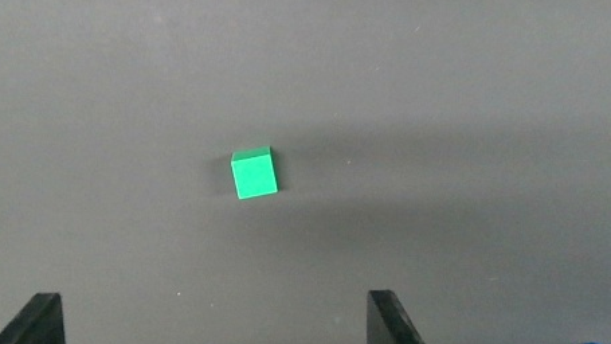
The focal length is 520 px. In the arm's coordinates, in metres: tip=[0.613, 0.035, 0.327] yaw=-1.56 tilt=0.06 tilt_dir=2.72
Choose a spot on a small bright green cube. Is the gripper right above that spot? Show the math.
Small bright green cube: pixel (253, 169)
Going straight down, the gripper lands at: (248, 144)
Offset right in the image ≈ 0.005 m
Offset up in the image ≈ -0.017 m
Image right, in the arm's axes = (cos(yaw), sin(yaw)) = (cos(-1.56), sin(-1.56)) = (0.011, -1.000)
Image up, in the arm's axes = (-sin(yaw), cos(yaw)) = (1.000, 0.011)
Move = offset right × image right + offset up × image up = 0.005 × (0.011, -1.000) + (-0.017) × (1.000, 0.011) = (-0.017, -0.005) m
New position = tip + move = (0.613, 0.035) + (-0.017, -0.005) = (0.596, 0.030) m
Length of the move = √((-0.017)² + (-0.005)²) = 0.018 m
Lined up (within 0.02 m)? 0.018 < 0.02, so yes
